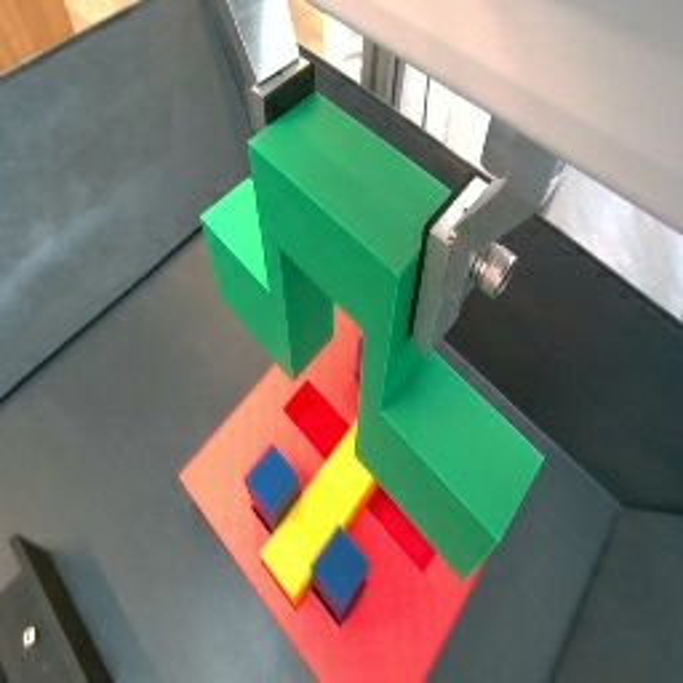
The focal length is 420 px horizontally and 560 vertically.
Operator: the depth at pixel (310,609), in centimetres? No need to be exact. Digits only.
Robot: 33
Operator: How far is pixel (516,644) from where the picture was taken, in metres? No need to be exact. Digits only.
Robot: 0.37
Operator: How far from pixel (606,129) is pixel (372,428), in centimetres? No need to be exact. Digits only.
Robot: 12
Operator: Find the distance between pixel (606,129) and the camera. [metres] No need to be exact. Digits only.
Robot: 0.06
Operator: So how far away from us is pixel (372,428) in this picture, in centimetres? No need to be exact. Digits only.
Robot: 17
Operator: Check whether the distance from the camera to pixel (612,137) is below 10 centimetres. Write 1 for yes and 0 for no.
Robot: 1
